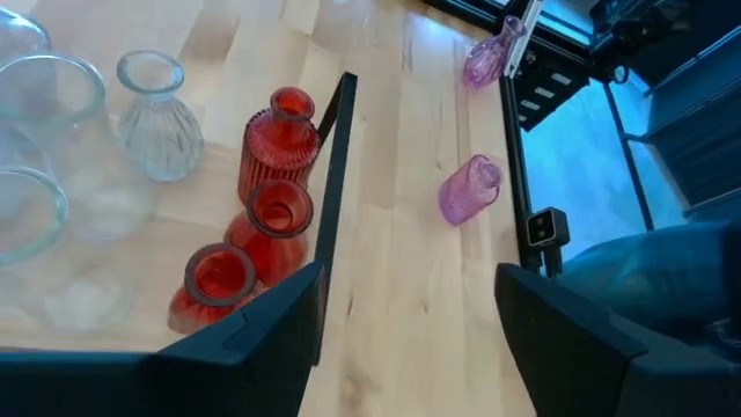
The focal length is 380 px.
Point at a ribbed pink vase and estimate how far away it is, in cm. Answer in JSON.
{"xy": [469, 190], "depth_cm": 43.8}
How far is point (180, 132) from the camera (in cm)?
28.3
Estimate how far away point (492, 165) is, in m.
0.444
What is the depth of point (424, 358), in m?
0.393
